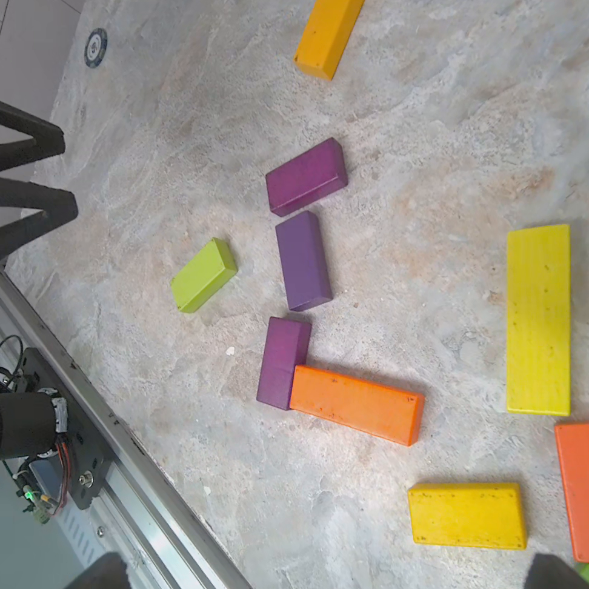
In the wrist-mounted camera's picture, how far above or below the tool's aim does the long yellow block at (326, 30) appear?
Answer:
Up by 0.141 m
do i go right to grab the purple block at (314, 174)? Yes or no?
Answer:
No
What is the Euclidean distance from the gripper fingertips to the long orange block at (358, 403)?
Answer:
0.168 m
